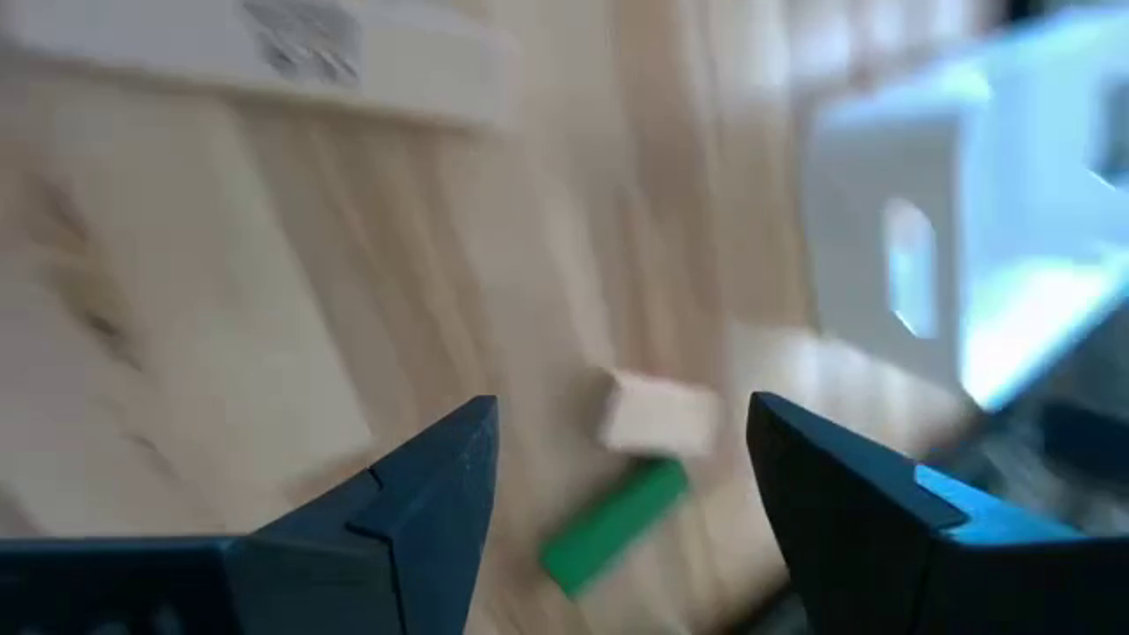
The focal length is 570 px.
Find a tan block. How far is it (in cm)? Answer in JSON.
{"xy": [657, 410], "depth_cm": 25.1}
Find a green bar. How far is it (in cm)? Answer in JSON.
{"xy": [613, 517], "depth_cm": 25.4}
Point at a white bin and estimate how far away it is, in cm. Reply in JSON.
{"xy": [988, 231], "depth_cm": 36.9}
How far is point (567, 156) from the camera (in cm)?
21.7
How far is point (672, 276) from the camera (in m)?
0.26
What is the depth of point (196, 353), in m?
0.17
